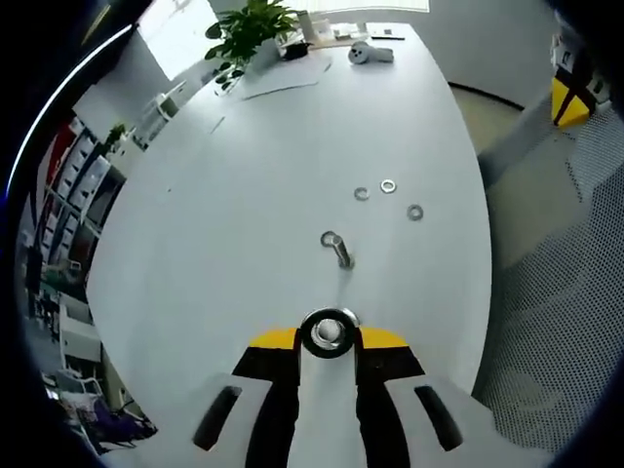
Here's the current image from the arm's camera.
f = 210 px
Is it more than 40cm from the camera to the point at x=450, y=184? Nope
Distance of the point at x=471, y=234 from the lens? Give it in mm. 189mm
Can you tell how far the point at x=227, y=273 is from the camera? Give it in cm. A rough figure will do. 24cm
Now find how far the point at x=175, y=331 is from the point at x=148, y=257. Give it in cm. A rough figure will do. 18cm
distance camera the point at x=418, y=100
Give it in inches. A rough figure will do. 12in
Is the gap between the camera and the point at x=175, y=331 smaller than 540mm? Yep
